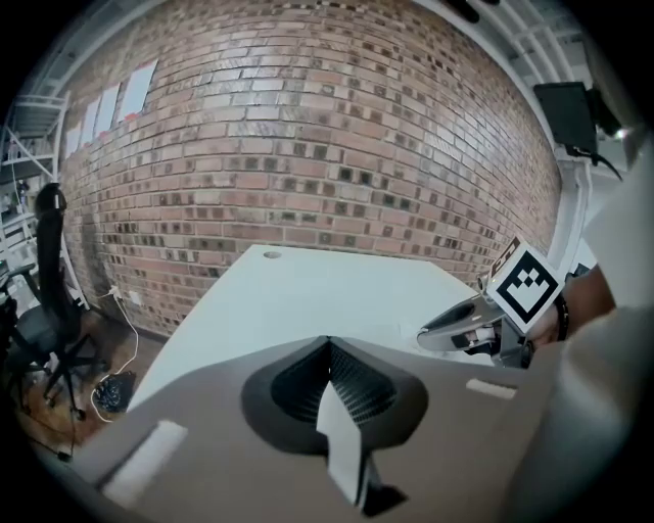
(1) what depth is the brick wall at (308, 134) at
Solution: Approximately 0.428 m
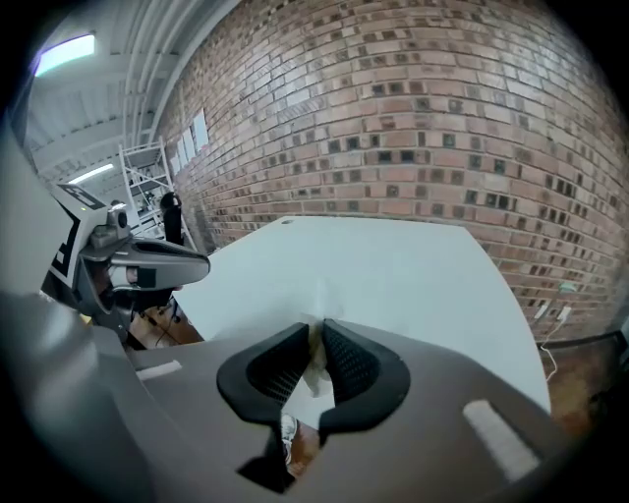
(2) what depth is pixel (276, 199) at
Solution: Approximately 0.760 m
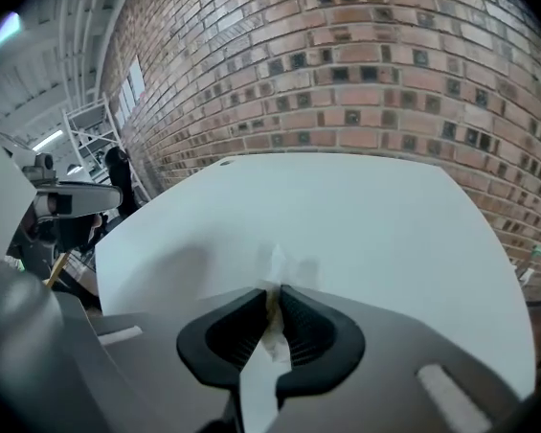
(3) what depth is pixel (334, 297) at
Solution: Approximately 0.117 m
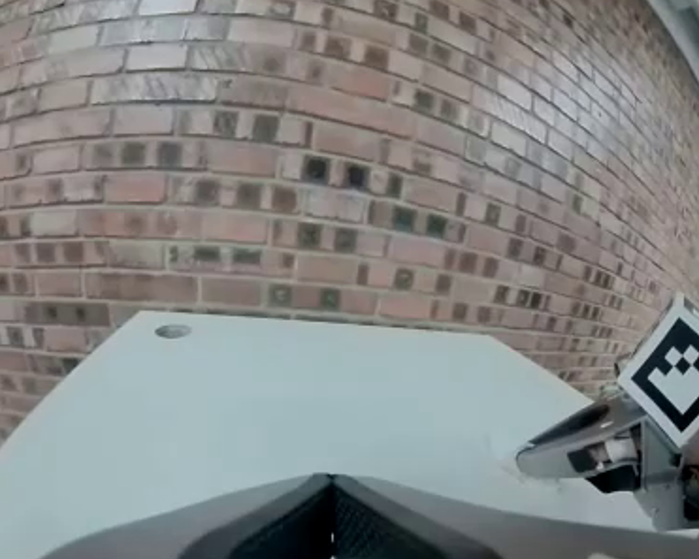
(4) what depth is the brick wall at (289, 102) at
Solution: Approximately 0.473 m
